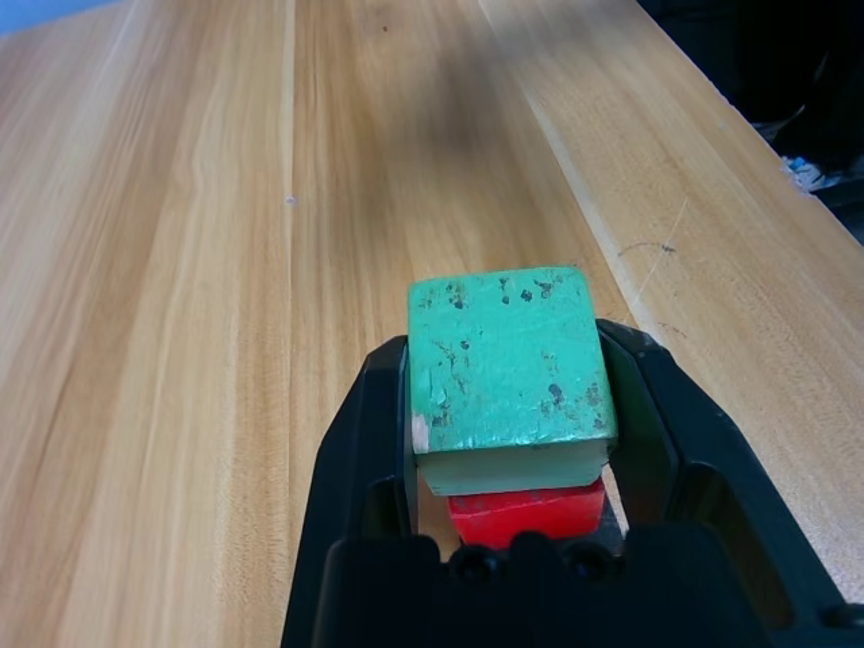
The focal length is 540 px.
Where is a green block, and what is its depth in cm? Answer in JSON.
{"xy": [510, 398], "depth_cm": 11.0}
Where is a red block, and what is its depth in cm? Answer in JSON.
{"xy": [490, 519], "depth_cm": 13.3}
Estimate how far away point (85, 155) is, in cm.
36.0
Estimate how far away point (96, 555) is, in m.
0.193
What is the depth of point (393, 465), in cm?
8.7
